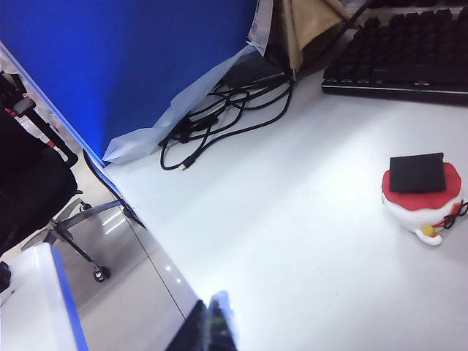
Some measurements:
### Q: how far are the fingertips from the black keyboard at pixel (x=410, y=58)? Answer in a sentence.
The distance from the fingertips to the black keyboard at pixel (x=410, y=58) is 38.3 centimetres.

